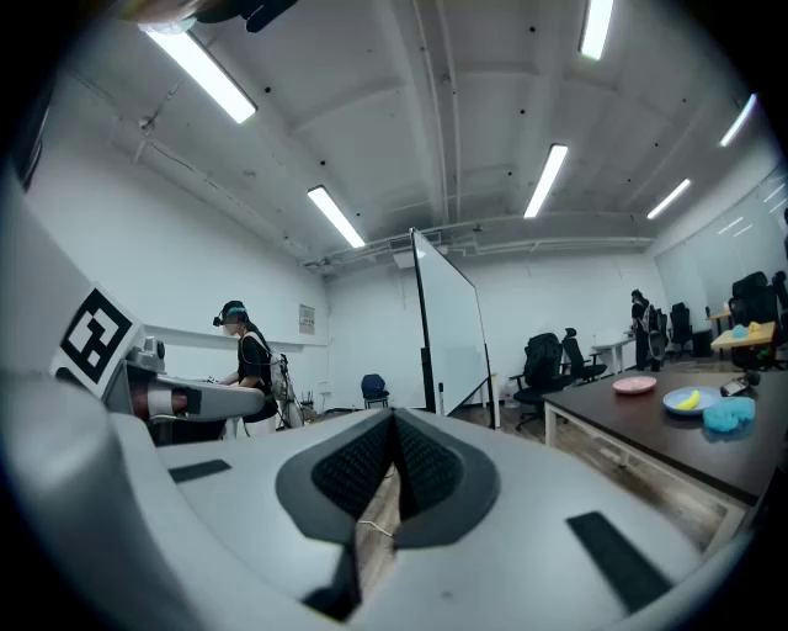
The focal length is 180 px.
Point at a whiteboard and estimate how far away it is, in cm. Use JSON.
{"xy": [451, 327], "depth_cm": 99.6}
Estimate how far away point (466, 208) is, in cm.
309.0
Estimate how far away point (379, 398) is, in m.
3.051
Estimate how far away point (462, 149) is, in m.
1.954
